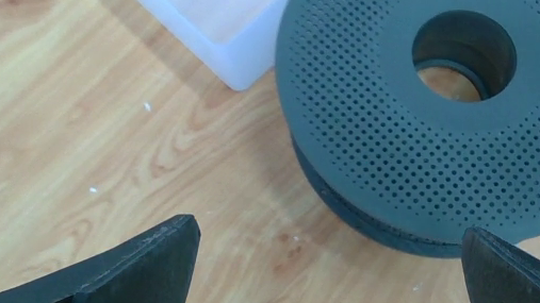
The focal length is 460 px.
Which way should a virtual pan shift the view, left or right, so that the black perforated plastic spool drifts toward the edge? left
If the black perforated plastic spool were knocked straight sideways toward the closer of the photo's left and right edges, which edge would it head for, left or right? right
